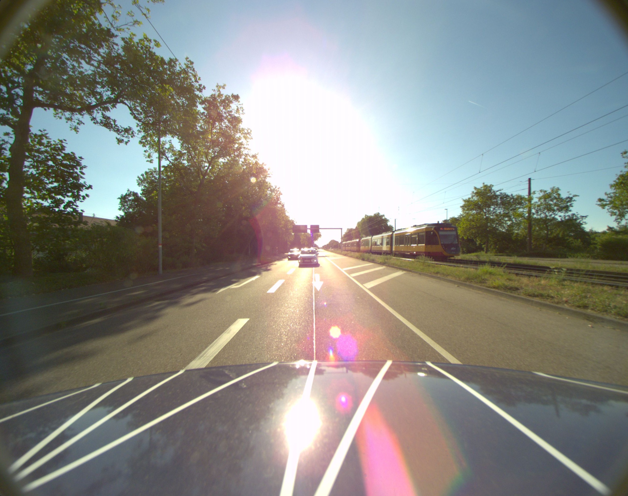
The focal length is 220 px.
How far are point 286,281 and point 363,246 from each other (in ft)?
139

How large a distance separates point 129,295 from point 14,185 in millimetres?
4906

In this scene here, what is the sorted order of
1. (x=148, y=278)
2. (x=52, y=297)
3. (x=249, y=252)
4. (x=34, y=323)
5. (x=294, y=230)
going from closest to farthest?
(x=34, y=323) < (x=52, y=297) < (x=148, y=278) < (x=249, y=252) < (x=294, y=230)

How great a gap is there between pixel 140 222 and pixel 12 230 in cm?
2457

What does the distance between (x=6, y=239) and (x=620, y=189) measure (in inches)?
1607

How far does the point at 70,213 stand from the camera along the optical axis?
8218mm

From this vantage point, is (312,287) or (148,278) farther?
(148,278)

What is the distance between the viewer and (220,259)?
22857 millimetres

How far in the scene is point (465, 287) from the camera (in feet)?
24.8

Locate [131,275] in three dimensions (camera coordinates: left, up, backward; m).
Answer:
(11.05, -1.47, -13.24)

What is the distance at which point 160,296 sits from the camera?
763cm

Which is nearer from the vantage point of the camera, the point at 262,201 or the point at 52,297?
the point at 52,297

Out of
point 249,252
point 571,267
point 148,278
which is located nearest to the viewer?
point 148,278

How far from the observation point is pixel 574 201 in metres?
27.5

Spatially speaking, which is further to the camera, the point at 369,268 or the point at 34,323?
the point at 369,268

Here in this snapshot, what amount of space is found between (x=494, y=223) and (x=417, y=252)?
25.4 meters

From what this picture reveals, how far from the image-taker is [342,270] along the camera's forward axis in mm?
15223

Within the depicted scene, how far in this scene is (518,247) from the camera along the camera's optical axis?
38859 mm

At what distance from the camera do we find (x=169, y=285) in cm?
981

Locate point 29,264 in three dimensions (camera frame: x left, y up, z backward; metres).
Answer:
(9.73, -0.46, -7.51)

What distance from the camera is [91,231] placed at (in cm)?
1081

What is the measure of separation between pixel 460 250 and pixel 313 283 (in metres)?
15.1

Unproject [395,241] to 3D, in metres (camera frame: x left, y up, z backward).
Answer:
(-11.35, 1.23, -31.09)
